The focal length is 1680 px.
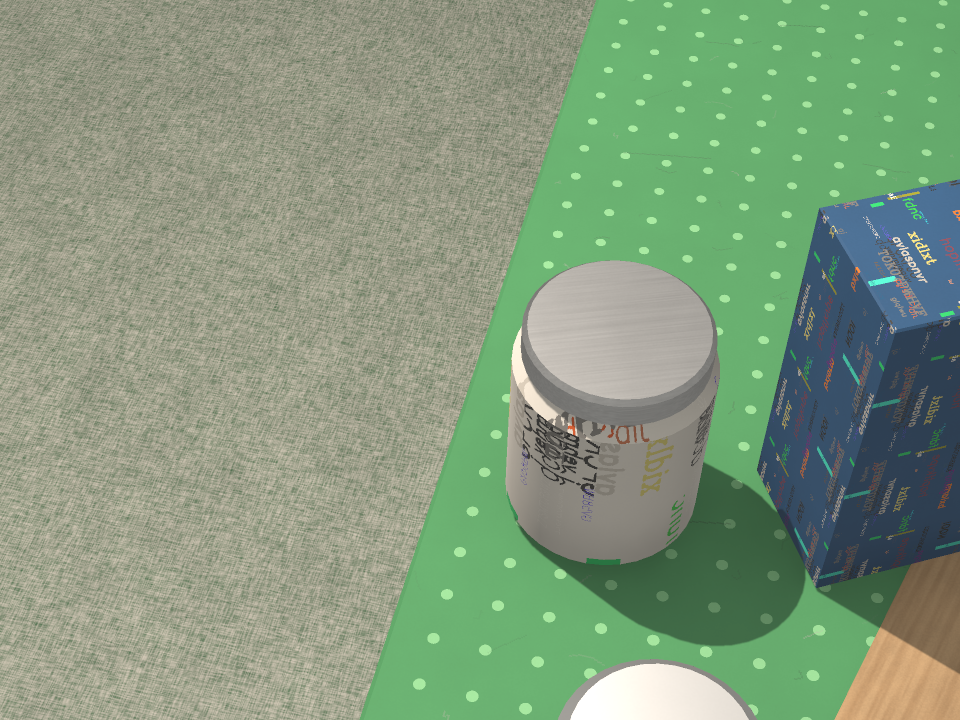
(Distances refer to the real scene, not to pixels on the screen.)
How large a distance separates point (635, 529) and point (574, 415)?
0.071 m

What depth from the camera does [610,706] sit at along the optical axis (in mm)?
516

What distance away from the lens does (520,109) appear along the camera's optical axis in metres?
2.190

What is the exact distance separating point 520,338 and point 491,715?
0.480 ft

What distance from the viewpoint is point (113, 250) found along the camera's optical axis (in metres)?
2.012

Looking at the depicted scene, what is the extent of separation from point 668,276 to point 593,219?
17.6 cm

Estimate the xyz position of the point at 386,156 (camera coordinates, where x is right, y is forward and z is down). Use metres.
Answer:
(-0.118, 2.127, -0.257)

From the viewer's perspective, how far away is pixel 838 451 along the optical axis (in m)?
0.636

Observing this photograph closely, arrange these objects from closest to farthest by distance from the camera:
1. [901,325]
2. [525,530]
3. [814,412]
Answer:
[901,325]
[814,412]
[525,530]

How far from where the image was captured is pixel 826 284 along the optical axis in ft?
2.018

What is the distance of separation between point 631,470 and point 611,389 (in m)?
0.039

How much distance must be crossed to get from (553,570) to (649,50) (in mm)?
341

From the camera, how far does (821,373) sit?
0.637m

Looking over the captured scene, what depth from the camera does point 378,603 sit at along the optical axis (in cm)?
169.8

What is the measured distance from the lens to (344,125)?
2.164 meters

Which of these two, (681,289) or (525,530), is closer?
(681,289)

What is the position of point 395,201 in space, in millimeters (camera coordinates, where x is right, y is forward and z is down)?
(-104, 2075, -195)

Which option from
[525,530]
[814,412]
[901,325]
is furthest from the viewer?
[525,530]

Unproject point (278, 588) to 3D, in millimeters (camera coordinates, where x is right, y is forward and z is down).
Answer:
(-204, 1707, 232)

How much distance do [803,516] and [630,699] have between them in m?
0.192

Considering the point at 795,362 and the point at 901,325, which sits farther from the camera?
the point at 795,362

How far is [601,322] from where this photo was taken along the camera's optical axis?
64.0cm

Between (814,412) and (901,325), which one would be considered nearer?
(901,325)
